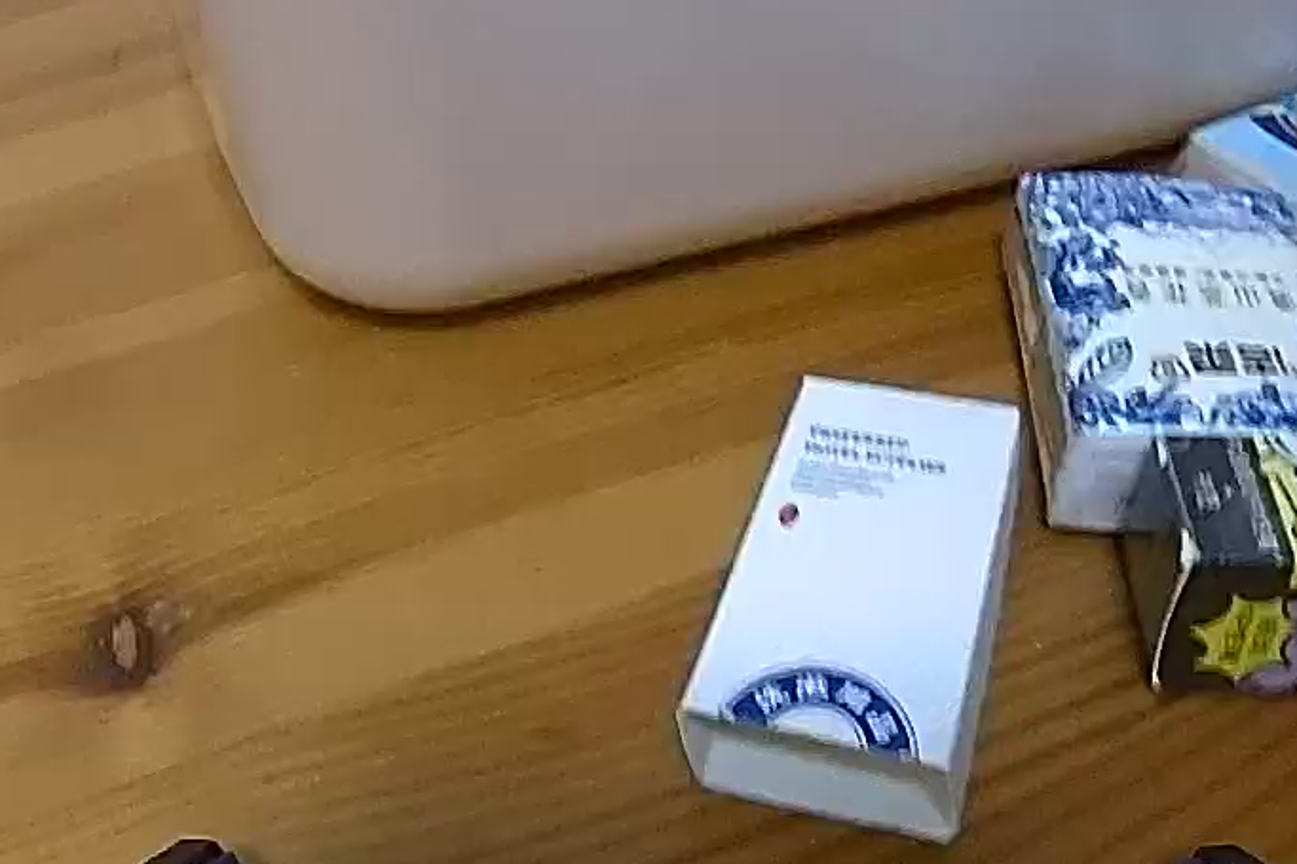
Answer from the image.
**Question:** Keeping the camera still, which direction would the white box at 845,591 have to move to be centred left-to-right in the image? Answer left or right. Format: JSON
**Answer:** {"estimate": "left"}

**Question:** width of the white box at 845,591 more than 2.9 inches? Format: JSON
**Answer:** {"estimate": false}

